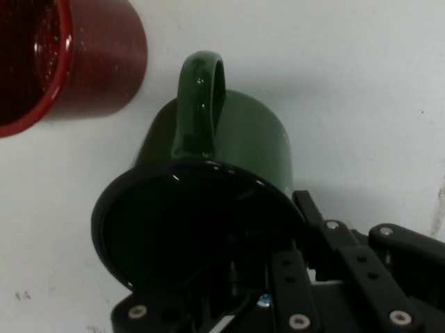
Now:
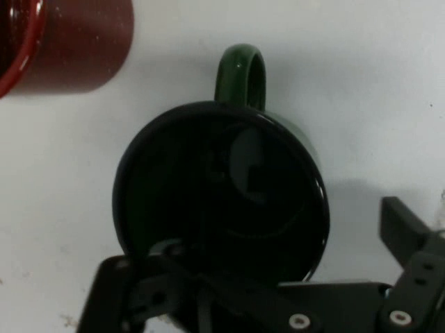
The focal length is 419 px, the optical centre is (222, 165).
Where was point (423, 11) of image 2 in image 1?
out of view
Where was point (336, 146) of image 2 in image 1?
[311, 126]
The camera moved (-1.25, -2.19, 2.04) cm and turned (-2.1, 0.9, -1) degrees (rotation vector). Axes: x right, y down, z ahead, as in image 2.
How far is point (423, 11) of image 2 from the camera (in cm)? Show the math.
In image 1: out of view, so can't triangulate
Depth ≈ 21.0 cm
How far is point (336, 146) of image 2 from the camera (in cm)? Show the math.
In image 1: (311, 126)
Lens distortion: small
Without the rotation = (311, 126) rotated by (2.1, -0.9, 1) degrees = (305, 112)
Shift in y = 112 - 146 = -34 px
Pixels from centre = 112 - 165 = -53 px
Depth = (focal length · move down - pixels from centre · move ahead) / shift = (419 · (-2.19) - (-53) · 2.04) / (-34) = (-917.61 - (-108.12)) / (-34) = -809.49 / (-34) = 23.8 cm
